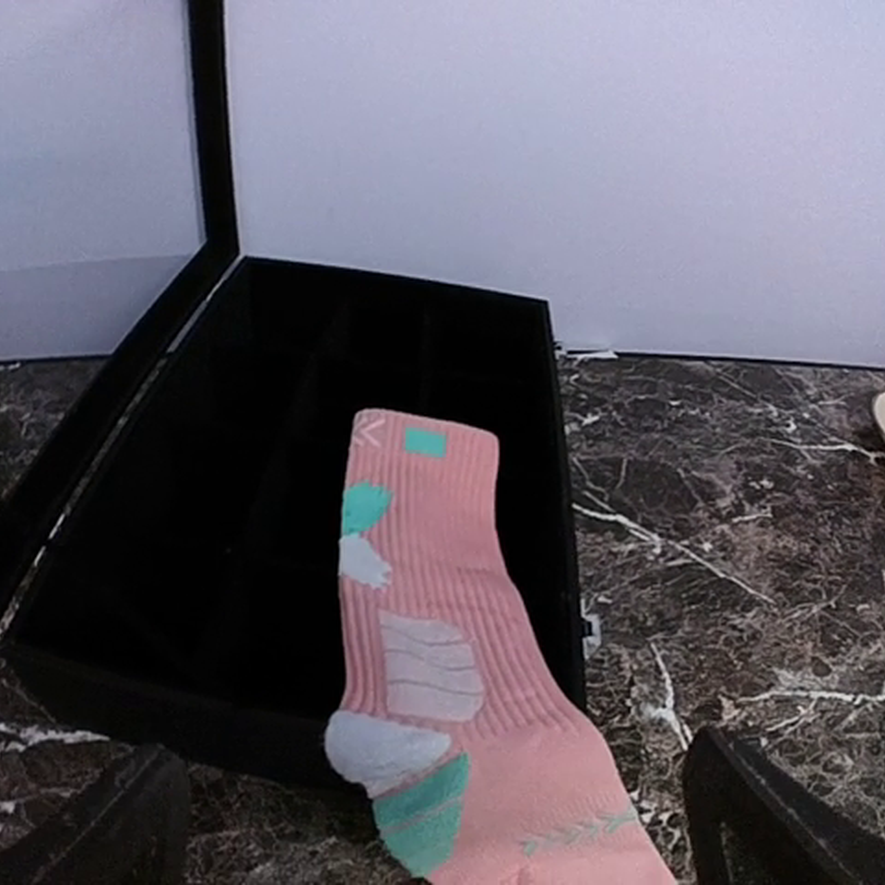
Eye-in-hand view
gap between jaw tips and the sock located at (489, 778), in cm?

approximately 13.2 centimetres

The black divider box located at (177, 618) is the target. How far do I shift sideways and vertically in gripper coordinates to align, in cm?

left: 12.5 centimetres and down: 11.5 centimetres

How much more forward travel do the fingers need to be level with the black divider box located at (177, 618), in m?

approximately 0.172 metres

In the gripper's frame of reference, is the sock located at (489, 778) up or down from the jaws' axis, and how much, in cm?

down: 10.6 centimetres

